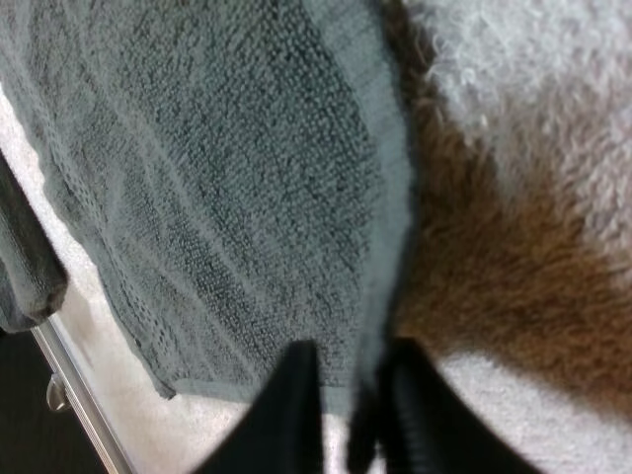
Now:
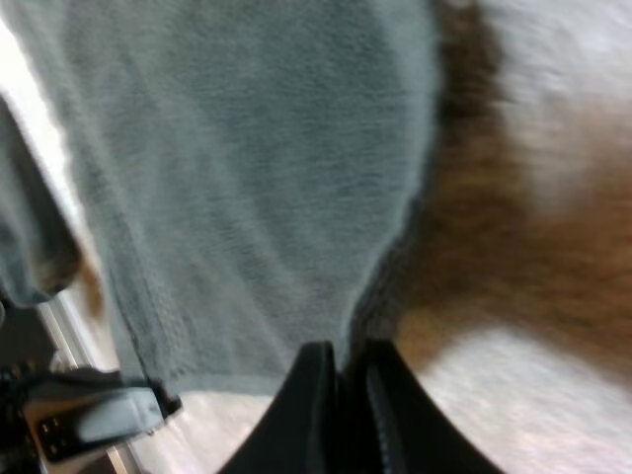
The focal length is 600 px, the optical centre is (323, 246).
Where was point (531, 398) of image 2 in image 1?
[475, 391]
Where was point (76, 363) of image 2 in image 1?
[70, 386]
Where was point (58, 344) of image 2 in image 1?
[53, 367]
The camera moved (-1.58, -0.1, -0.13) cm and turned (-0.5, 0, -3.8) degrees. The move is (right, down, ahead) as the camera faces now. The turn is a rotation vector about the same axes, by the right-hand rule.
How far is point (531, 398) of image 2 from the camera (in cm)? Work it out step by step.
Match in image 1: (475, 391)
Lens distortion: small
Without the rotation = (475, 391) rotated by (0.5, 0, 3.8) degrees = (465, 395)
Parallax in x = 465 − 531 = -66 px
Pixels from centre = 465 − 323 = 142 px
Depth = (focal length × move right − pixels from centre × move ahead) ÷ parallax = (600 × (-1.58) − 142 × (-0.13)) ÷ (-66) = (-948 − (-18.46)) ÷ (-66) = -929.54 ÷ (-66) = 14.1 cm
